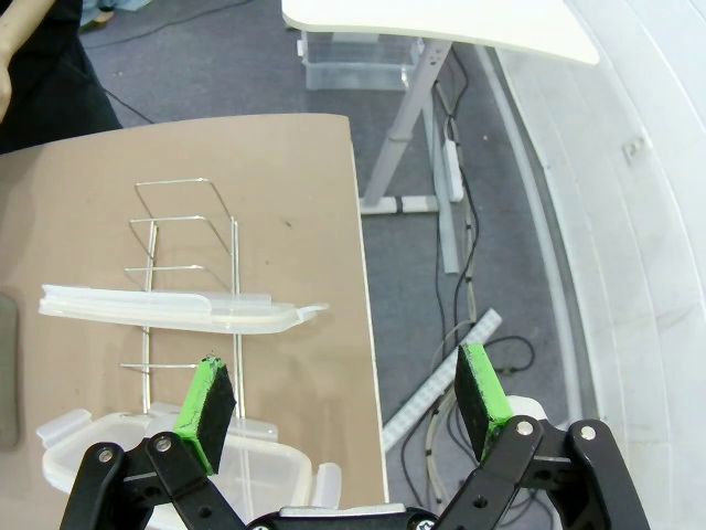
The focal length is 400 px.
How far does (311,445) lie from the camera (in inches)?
13.78

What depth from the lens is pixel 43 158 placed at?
39.3 centimetres

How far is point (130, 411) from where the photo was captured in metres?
0.327

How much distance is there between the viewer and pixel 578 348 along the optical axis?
1471 mm

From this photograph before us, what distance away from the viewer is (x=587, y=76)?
1.259 m

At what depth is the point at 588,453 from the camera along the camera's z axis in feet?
0.253

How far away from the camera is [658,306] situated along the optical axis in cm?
107.9

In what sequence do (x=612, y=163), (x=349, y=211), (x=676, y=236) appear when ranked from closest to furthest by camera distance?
(x=349, y=211), (x=676, y=236), (x=612, y=163)

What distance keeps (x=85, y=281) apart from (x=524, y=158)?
1.859 meters

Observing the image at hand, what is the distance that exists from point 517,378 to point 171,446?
5.038 ft

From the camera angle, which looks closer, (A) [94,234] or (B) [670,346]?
(A) [94,234]

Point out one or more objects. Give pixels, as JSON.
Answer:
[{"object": "wire rack", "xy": [181, 236]}]

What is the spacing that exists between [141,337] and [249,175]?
21.2 cm

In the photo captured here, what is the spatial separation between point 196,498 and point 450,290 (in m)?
1.487

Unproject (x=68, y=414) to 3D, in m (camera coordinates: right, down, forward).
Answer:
(-0.290, 0.144, 0.310)

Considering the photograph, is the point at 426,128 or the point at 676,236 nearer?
the point at 676,236

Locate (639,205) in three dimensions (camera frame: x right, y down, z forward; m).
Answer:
(0.970, -0.226, 1.129)

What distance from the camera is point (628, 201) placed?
117.6cm
